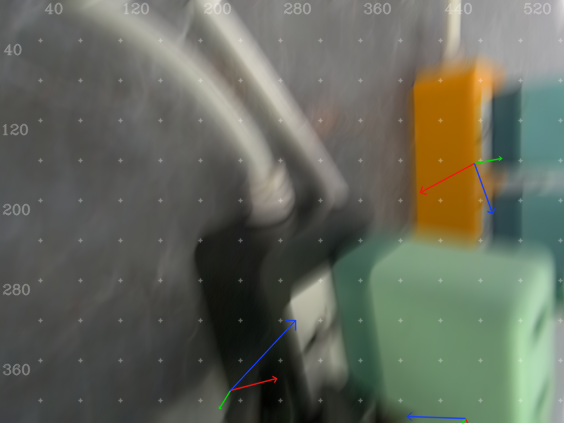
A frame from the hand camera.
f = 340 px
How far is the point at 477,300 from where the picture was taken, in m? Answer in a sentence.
Looking through the camera, the point at 477,300 is about 0.07 m away.
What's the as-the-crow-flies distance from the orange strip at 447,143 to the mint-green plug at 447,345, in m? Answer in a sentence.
distance from the orange strip at 447,143 to the mint-green plug at 447,345 is roughly 0.13 m
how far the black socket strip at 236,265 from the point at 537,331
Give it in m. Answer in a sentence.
The distance separating the black socket strip at 236,265 and the point at 537,331 is roughly 0.07 m.
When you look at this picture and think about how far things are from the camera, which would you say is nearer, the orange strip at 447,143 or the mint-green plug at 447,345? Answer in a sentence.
Out of the orange strip at 447,143 and the mint-green plug at 447,345, closest to the camera is the mint-green plug.
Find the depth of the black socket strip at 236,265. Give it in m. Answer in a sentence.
The black socket strip at 236,265 appears at a camera distance of 0.09 m.
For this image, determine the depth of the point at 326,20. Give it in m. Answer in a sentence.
The point at 326,20 has a depth from the camera of 0.14 m.
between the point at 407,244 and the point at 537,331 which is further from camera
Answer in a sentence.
Of the point at 407,244 and the point at 537,331, the camera is farther from the point at 407,244.
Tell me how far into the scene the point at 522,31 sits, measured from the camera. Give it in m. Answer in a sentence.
The distance from the camera to the point at 522,31 is 0.33 m.
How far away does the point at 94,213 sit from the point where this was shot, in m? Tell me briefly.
The depth at the point at 94,213 is 0.08 m.
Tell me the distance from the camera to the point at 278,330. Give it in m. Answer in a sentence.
The camera sees the point at 278,330 at a depth of 0.08 m.
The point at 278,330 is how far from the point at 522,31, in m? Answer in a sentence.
A straight line from the point at 522,31 to the point at 278,330 would be 0.38 m long.
